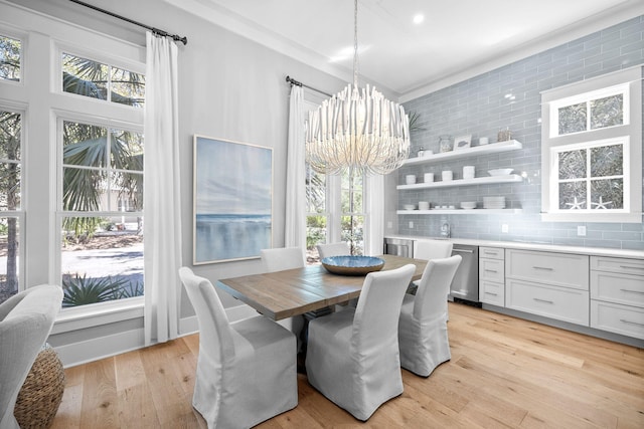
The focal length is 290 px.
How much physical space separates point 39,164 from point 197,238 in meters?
1.32

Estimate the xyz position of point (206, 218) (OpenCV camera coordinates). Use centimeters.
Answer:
(-120, 4, 304)

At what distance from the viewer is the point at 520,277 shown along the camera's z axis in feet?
11.1

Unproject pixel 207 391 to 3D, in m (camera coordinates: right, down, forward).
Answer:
(-0.67, 1.03, 1.70)

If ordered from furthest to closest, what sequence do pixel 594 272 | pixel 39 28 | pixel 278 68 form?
pixel 278 68 → pixel 594 272 → pixel 39 28

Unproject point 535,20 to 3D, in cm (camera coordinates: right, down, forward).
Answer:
(236, -215, 323)

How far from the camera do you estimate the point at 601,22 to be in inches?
124

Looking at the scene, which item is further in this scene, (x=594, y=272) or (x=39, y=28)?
(x=594, y=272)

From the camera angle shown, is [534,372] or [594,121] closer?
[534,372]

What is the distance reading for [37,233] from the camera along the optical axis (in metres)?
2.22

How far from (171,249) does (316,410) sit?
1859mm

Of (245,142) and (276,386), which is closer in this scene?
(276,386)

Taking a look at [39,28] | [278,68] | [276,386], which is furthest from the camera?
[278,68]

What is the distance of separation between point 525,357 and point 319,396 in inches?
73.7

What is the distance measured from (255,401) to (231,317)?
1.70m

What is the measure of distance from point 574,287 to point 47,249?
189 inches

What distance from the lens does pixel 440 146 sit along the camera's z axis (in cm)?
457

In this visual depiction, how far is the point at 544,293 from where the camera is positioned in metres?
3.21

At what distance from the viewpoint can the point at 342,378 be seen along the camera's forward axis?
181 centimetres

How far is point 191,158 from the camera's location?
297 centimetres

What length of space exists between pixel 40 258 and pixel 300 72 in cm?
333

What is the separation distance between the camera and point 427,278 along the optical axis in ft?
6.79

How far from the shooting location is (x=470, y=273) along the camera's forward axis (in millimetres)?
3758
